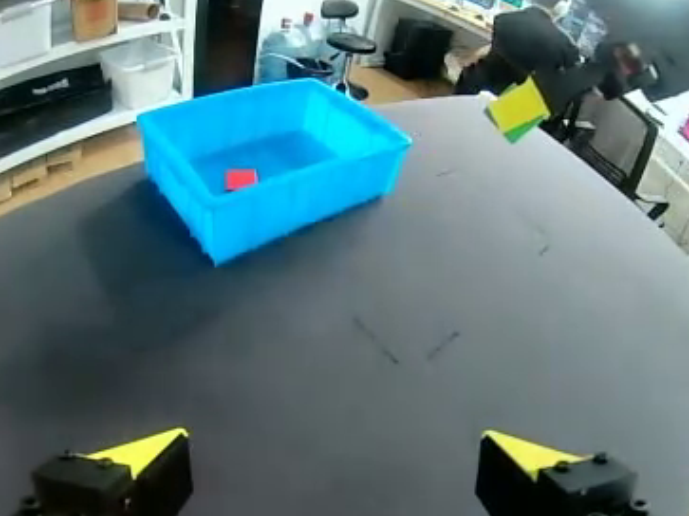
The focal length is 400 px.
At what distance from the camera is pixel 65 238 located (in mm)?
306

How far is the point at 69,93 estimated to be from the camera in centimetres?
132.1

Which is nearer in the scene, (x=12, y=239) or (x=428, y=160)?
(x=12, y=239)

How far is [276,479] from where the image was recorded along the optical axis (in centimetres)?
21.4

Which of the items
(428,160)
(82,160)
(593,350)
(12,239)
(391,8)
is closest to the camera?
(12,239)

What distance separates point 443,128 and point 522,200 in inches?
7.31

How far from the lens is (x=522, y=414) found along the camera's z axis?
279 mm

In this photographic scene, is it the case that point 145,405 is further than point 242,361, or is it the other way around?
point 242,361

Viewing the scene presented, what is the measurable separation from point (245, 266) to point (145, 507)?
0.863 ft

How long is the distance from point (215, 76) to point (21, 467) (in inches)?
81.08

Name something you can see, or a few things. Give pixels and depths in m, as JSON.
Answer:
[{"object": "box", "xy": [211, 209], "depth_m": 0.273}, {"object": "green cube", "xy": [519, 109], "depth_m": 0.209}]

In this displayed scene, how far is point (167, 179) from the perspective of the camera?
32.9 cm

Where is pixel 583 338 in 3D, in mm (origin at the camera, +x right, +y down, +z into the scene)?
(247, 78, 353)

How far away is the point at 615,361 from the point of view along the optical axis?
1.122ft

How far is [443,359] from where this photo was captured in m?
0.302

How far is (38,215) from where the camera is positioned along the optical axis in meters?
0.317

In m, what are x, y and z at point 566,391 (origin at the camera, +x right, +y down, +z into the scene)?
(0.200, 0.115, 0.303)

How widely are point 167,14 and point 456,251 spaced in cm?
171.5
